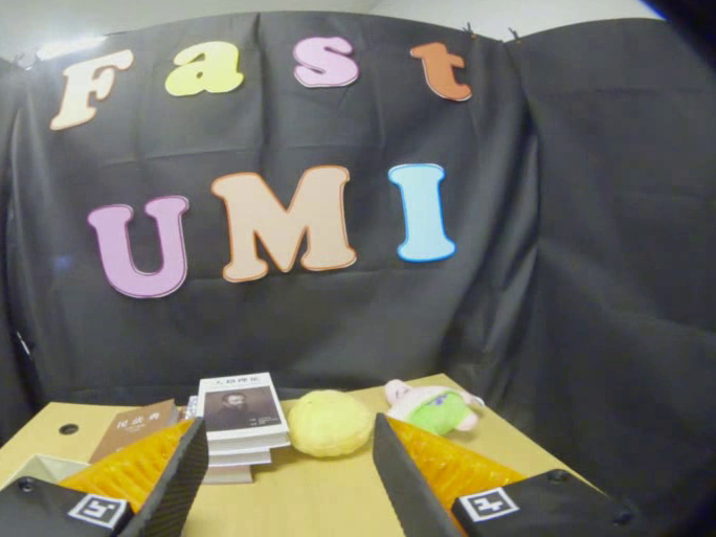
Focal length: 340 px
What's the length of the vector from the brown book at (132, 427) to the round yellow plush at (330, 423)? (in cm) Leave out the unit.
42.8
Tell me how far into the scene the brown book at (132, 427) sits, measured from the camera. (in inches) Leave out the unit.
21.0
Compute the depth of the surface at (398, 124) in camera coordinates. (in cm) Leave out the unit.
98.6
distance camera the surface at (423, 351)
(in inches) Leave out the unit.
39.6
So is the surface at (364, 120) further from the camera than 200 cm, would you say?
no
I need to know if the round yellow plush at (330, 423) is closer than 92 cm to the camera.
yes
